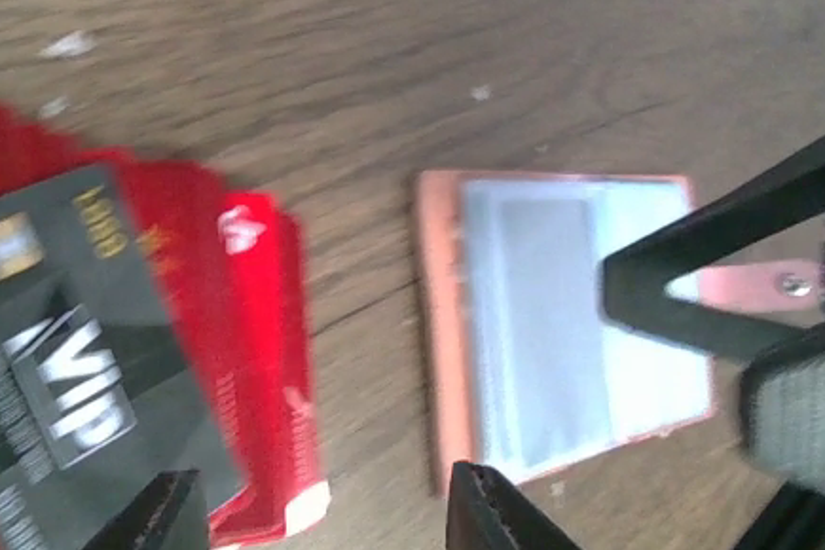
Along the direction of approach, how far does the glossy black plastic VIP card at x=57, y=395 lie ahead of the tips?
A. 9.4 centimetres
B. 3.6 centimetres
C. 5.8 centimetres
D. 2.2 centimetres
C

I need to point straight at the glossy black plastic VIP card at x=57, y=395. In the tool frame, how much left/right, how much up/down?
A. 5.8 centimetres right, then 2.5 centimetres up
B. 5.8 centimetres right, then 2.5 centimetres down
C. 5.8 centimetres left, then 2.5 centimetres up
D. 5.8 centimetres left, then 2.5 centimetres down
D

